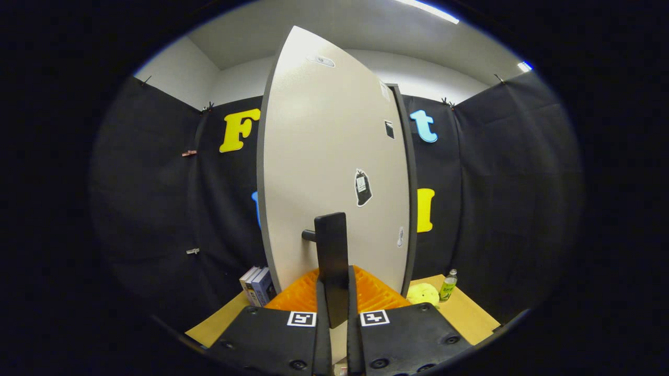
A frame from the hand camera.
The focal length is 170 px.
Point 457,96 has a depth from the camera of 0.967 m.
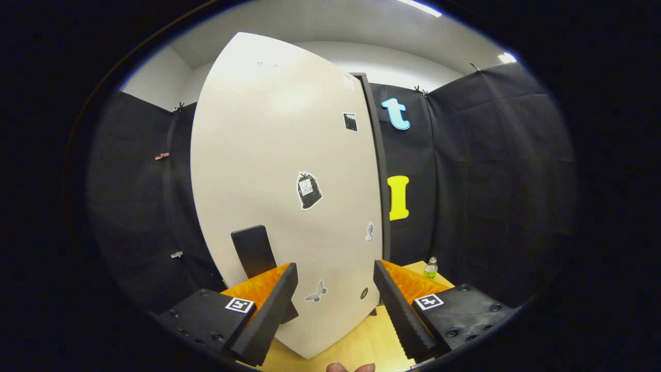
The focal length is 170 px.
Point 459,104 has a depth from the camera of 0.675 m.
